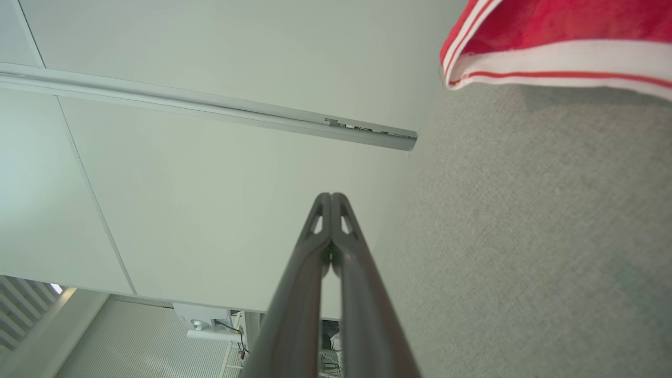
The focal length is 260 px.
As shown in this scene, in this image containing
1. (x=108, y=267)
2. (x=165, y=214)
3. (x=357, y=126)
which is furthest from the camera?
(x=108, y=267)

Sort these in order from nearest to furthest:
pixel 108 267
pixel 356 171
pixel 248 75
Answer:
pixel 248 75, pixel 356 171, pixel 108 267

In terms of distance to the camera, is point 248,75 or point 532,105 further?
point 248,75

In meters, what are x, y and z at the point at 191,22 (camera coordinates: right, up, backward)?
(-0.325, 0.368, -0.570)

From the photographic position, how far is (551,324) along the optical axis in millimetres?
143

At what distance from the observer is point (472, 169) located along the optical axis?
0.236m

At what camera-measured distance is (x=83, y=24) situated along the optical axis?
57.0 cm

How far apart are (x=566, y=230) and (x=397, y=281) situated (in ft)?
0.830

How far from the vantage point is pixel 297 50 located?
1.963 feet

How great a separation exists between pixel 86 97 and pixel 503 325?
38.96 inches

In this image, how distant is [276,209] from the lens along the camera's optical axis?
883mm

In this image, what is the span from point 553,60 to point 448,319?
0.719 feet

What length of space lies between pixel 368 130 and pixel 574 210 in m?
0.606

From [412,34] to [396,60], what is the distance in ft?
0.203

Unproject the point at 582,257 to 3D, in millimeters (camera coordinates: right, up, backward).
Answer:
(133, -39, -132)

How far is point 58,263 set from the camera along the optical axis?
105.2cm

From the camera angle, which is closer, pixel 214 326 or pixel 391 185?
pixel 391 185

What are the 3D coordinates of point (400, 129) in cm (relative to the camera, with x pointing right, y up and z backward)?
(18.1, 15.3, -71.4)

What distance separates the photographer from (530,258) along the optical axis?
16.3cm

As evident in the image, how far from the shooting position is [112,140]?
2.427 feet

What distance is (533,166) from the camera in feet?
0.558

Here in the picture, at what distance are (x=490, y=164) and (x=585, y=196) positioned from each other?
8.0cm
